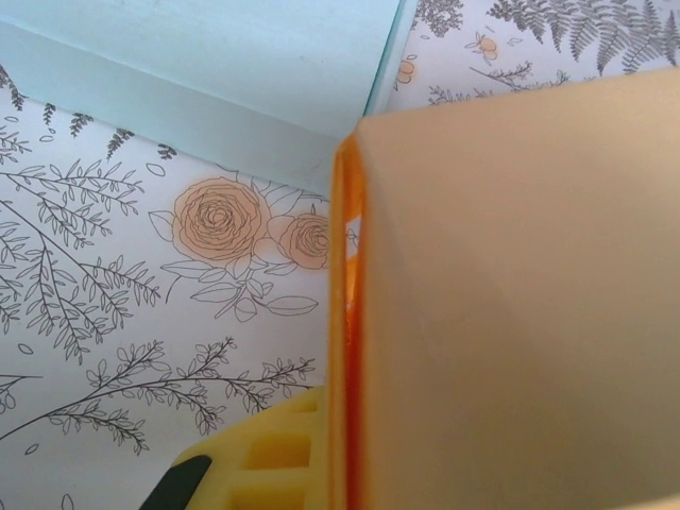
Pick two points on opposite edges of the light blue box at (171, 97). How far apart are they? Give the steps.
True size ≈ 15.2 cm
Edge pixels: (33, 97), (387, 97)
Apparent size = 387 − 33 = 354 px
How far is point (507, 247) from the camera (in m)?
0.063
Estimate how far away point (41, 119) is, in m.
0.177
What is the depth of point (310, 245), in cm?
18.2
